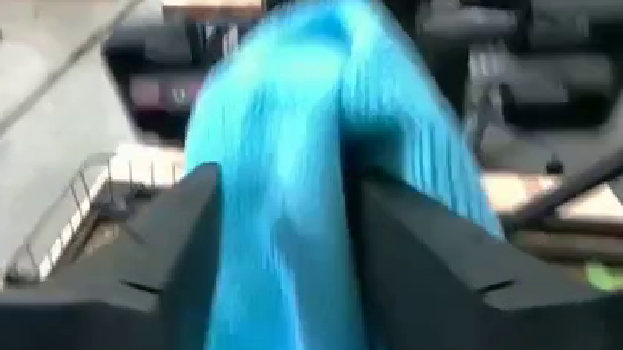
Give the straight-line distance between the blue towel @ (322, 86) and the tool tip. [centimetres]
2.3

